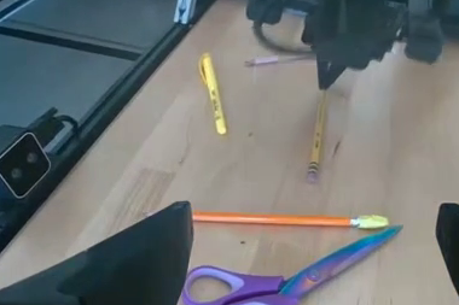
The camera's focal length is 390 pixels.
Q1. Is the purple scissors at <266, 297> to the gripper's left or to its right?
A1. Left, as far as I can tell.

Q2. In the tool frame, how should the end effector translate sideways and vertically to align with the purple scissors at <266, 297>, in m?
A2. Go 0.018 metres to the left and 0.128 metres down.

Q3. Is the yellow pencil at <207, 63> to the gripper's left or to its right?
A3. Left, as far as I can tell.

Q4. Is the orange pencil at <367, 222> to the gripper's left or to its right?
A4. Right, as far as I can tell.

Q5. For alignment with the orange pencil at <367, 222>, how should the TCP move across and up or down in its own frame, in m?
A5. The sideways and vertical offset from the gripper's axis to the orange pencil at <367, 222> is 0.065 metres to the right and 0.105 metres down.

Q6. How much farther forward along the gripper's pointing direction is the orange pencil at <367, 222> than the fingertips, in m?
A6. 0.195 metres in the pointing direction.

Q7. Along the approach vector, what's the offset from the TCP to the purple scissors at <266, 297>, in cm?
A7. 12.9 centimetres from the fingertips.

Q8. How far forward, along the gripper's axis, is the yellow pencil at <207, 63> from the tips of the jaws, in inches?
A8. 15.2 inches in the pointing direction.

